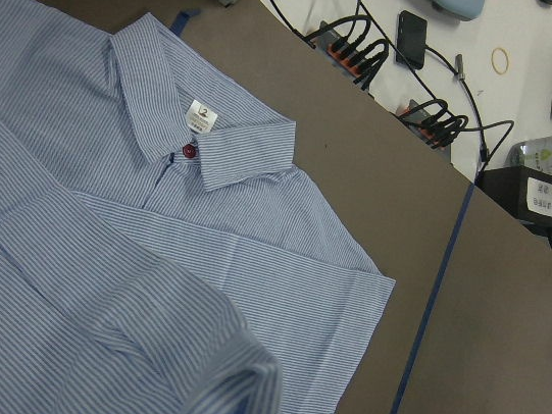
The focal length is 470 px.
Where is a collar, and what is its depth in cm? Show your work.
Pixel: (251, 146)
Edge pixels: (118, 64), (262, 173)
Apparent size = √((262 - 118)² + (173 - 64)²) = 181 px
Real size ≈ 15.4 cm
Depth = focal length · real size / apparent size = 470 · 15.4 / 181 = 40.0 cm
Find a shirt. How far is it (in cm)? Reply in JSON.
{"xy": [67, 360], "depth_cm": 31.2}
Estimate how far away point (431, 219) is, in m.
0.557
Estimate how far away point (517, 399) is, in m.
0.634
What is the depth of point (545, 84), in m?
0.847
